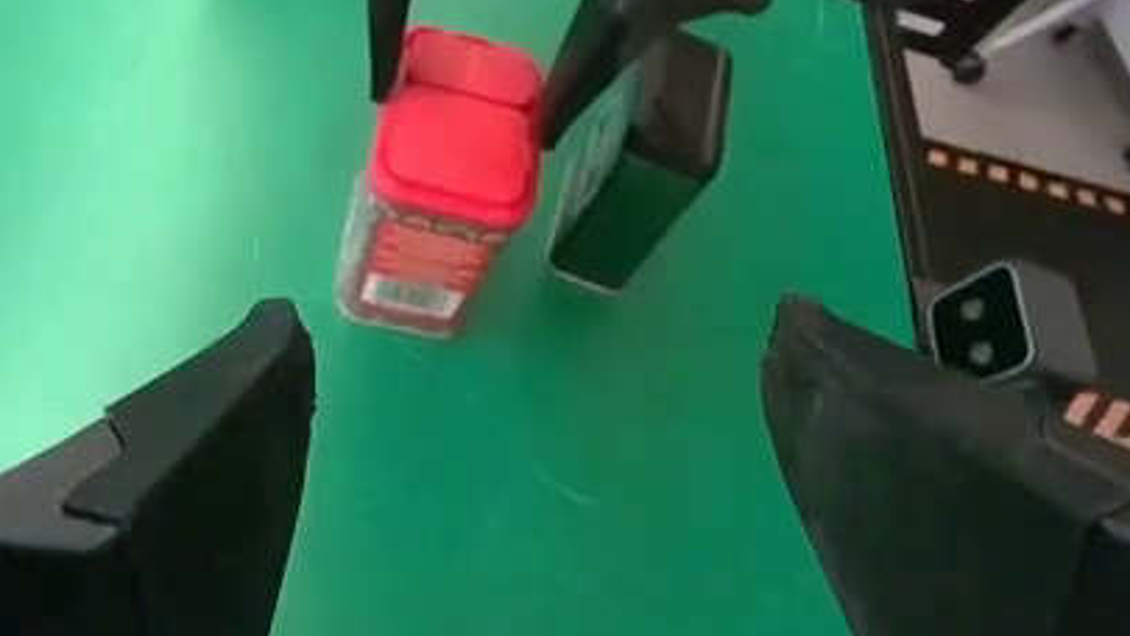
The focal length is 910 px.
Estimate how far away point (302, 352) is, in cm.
9.4
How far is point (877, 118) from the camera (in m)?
0.433
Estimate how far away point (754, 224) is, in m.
0.377
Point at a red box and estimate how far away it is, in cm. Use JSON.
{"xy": [447, 185], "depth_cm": 24.6}
